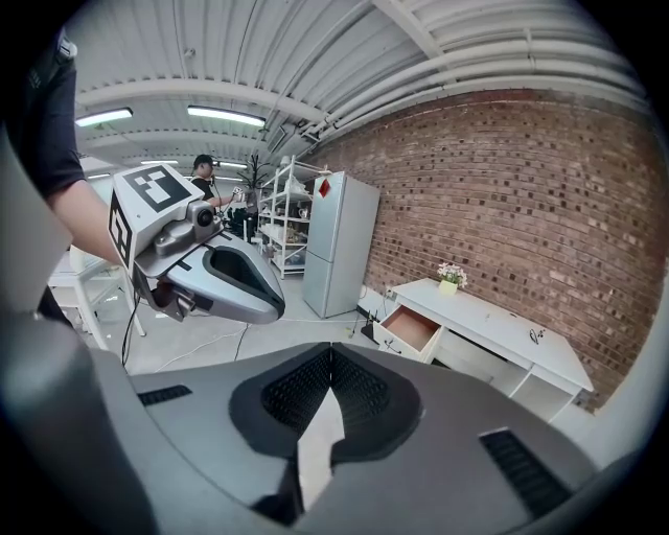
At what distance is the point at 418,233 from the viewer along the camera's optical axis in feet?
4.674

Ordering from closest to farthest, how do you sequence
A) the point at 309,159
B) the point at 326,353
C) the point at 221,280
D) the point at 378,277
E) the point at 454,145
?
the point at 326,353, the point at 221,280, the point at 454,145, the point at 378,277, the point at 309,159

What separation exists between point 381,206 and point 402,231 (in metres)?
0.437

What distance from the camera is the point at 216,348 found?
1076mm

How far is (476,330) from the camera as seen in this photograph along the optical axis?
56.6 centimetres

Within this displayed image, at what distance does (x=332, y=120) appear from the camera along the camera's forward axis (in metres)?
1.821

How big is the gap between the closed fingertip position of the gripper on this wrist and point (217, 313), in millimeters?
92

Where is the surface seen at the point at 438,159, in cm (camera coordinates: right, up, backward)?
(98.5, 99.9, -116.2)

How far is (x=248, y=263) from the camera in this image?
0.525 ft

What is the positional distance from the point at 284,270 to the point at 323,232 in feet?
4.807

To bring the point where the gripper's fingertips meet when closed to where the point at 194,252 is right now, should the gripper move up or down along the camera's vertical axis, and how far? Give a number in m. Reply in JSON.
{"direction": "up", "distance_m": 0.065}

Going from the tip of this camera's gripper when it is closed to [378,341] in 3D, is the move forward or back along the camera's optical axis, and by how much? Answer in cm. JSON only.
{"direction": "forward", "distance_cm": 79.4}

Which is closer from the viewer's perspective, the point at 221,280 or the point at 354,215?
the point at 221,280

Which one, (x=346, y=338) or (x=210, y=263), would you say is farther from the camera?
(x=346, y=338)

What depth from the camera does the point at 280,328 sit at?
1507 millimetres

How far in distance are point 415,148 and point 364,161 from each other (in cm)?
76.6

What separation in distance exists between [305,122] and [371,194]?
2.285m

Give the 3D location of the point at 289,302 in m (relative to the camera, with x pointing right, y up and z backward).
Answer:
(-0.587, -0.488, -2.012)

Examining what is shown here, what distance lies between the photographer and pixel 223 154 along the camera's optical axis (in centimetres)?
387.1

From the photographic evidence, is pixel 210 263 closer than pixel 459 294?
Yes

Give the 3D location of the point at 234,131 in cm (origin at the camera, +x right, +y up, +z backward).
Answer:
(-234.3, 318.7, -270.2)

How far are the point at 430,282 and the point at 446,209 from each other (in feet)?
2.188

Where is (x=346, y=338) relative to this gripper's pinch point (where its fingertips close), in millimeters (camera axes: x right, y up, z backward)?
(139, -694, -1435)

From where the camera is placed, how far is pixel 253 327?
1.428 m

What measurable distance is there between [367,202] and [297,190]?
1.378 m

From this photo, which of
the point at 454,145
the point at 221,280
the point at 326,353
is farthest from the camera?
the point at 454,145

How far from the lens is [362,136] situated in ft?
6.259
